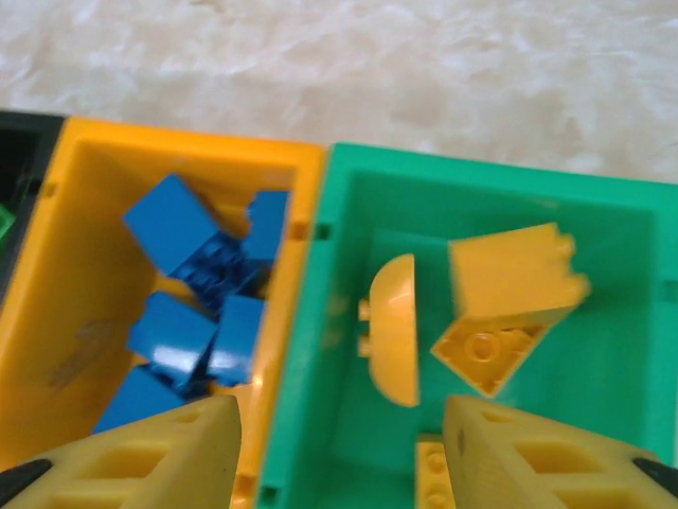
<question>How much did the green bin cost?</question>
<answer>I can't tell its price from a photo.</answer>
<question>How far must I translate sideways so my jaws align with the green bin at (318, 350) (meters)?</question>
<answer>left 0.008</answer>
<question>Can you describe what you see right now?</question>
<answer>I see my yellow gripper fingers over an orange bin of blue toy bricks and a green bin of yellow-orange toy bricks, on a pale mottled surface.</answer>
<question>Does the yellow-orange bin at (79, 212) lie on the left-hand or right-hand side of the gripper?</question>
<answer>left</answer>
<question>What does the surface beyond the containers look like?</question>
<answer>A pale, mottled, stone-like surface</answer>
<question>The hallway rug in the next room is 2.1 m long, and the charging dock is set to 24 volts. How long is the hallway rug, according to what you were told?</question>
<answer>2.1 m</answer>
